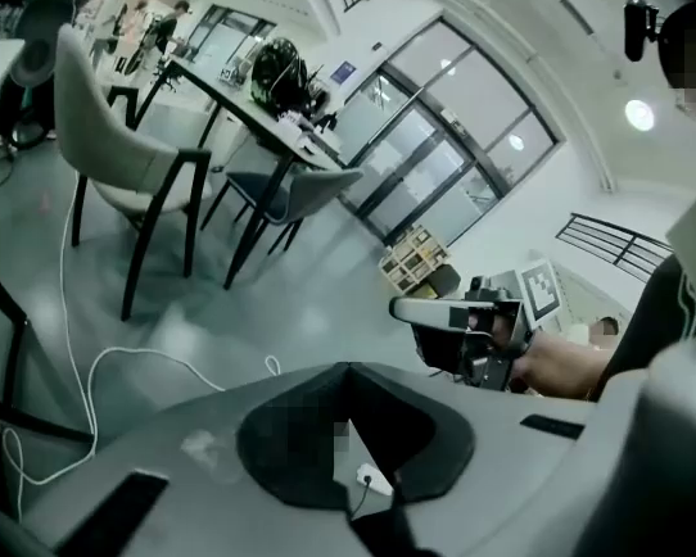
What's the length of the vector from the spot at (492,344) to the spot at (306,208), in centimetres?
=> Close to 80.7 centimetres.
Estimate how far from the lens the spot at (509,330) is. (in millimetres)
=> 168 millimetres or so.
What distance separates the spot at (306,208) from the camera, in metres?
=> Estimated at 0.807 metres.
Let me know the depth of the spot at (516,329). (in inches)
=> 6.4 inches from the camera.
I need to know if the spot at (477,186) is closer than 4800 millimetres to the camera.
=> Yes
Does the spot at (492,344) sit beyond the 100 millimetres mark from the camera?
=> Yes
